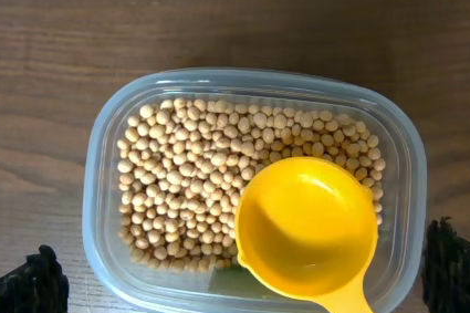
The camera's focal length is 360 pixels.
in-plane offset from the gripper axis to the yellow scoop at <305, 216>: 1.4 inches to the right / 1.3 inches down.
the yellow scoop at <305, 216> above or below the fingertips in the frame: Above.
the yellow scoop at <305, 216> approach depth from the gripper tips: 2.9 inches.
